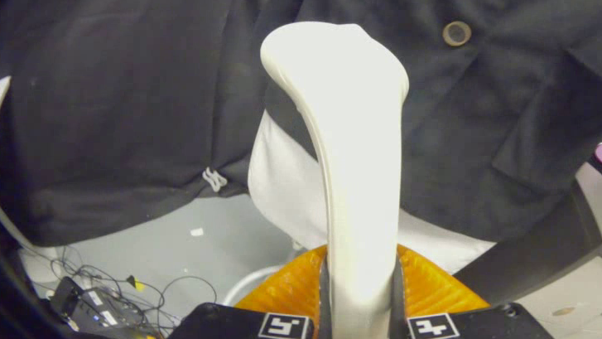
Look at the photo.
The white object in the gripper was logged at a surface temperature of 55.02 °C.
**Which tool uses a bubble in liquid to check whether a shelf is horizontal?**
A spirit level

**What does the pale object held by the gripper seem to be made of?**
Smooth plastic

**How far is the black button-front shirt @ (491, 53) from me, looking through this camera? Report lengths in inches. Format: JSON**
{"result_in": 5.9}

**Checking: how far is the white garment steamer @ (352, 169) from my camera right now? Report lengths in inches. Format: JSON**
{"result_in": 4.7}

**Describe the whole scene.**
A gripper with orange fingers holds a smooth white handheld object upright in front of dark cloth. A round button is on the cloth, and white fabric shows beneath it. Below is a grey floor with tangled black cables at the lower left.

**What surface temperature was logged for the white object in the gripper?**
Its logged surface temperature was 55.02 °C.

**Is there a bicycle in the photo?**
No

